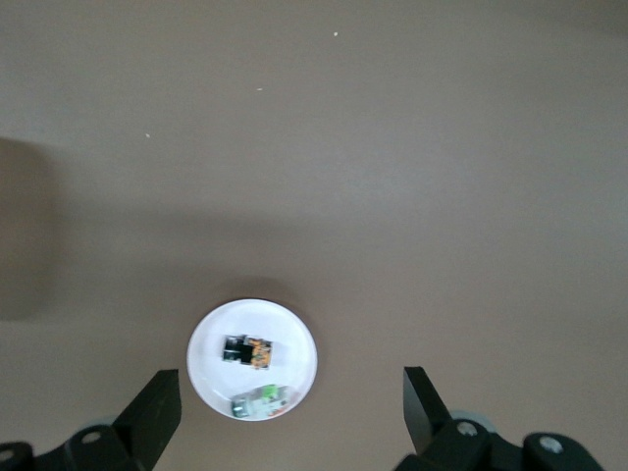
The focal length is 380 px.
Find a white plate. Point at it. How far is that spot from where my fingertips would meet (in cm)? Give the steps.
Where the fingertips would meet: pixel (291, 375), depth: about 16.4 cm
White plate: pixel (219, 380), depth: about 56.4 cm
Ahead = object depth - fingertip depth = 56.4 - 16.4 = 40.0 cm
Right of the fingertips: about -13.4 cm
Down from the fingertips: about 15.4 cm
Total distance = sqrt(ahead^2 + right^2 + down^2) = sqrt(40.0^2 + (-13.4)^2 + 15.4^2) = 44.9 cm
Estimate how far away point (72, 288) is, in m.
0.543
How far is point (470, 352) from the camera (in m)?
0.572
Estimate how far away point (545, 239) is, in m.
0.556
